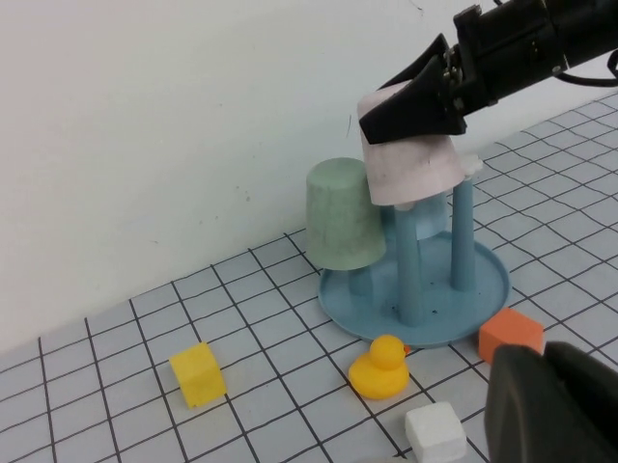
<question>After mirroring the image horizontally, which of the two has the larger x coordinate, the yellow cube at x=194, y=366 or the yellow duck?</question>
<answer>the yellow cube</answer>
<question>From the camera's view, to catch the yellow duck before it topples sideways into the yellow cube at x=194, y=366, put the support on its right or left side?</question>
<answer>left</answer>
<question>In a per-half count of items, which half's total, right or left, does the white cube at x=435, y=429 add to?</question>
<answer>right</answer>
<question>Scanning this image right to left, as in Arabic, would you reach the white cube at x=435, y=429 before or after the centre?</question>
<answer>before</answer>
